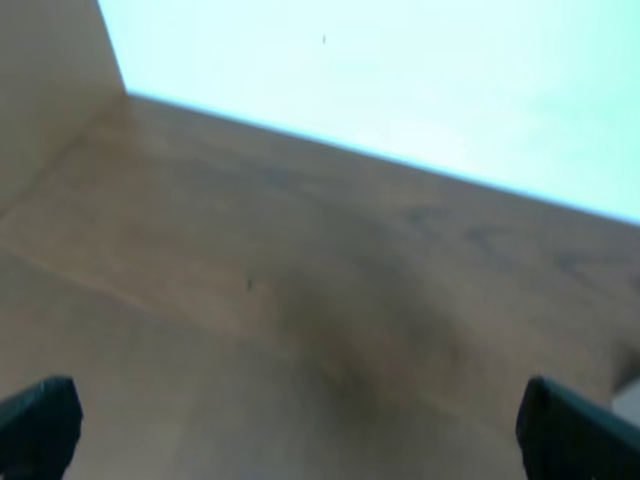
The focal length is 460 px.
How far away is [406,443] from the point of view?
0.461 metres

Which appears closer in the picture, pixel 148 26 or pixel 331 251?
pixel 331 251

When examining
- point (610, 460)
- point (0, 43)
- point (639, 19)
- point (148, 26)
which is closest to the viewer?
point (610, 460)

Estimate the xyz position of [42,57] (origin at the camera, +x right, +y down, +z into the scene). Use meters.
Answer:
(-0.372, -0.244, 0.590)

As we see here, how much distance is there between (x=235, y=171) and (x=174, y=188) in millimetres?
92

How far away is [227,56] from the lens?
0.660 metres

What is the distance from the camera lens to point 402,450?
1.499ft

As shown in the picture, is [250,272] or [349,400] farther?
[250,272]

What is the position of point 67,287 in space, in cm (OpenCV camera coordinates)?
(-30.7, 5.7, 54.2)

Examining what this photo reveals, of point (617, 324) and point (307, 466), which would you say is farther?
point (617, 324)

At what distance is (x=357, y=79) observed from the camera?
24.51 inches

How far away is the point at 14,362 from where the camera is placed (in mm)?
481

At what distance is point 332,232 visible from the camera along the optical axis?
0.615m

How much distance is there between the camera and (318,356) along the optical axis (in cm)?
51.0

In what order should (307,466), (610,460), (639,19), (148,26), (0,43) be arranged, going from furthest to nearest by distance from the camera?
(148,26) → (0,43) → (639,19) → (307,466) → (610,460)

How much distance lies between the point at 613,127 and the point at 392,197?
0.273 m

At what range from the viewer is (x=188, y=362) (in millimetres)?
496

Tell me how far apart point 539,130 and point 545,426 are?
0.591m

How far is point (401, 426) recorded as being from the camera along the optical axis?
47.1cm

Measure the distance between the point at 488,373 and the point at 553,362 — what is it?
7.7 centimetres

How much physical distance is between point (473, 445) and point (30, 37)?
704mm

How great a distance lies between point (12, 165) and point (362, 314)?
0.504 metres

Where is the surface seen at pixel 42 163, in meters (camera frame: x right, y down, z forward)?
(-0.407, -0.113, 0.648)
